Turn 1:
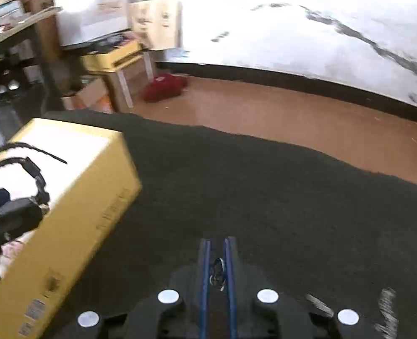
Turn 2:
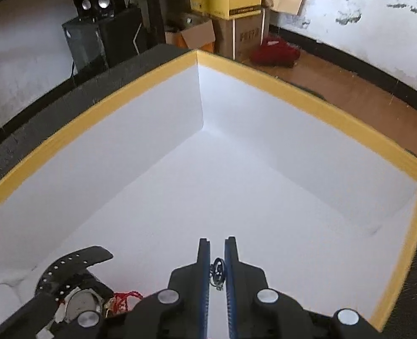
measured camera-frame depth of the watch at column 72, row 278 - 15.7 cm
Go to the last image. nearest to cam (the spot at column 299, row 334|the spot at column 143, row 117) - the spot at column 299, row 334
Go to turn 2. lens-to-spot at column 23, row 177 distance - 16.6 cm
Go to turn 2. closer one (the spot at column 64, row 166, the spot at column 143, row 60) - the spot at column 64, row 166
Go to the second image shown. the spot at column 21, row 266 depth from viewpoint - 19.5 cm
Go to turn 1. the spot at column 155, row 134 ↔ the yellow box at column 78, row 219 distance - 26.0 cm
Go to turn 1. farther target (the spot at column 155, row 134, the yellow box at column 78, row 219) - the spot at column 155, row 134
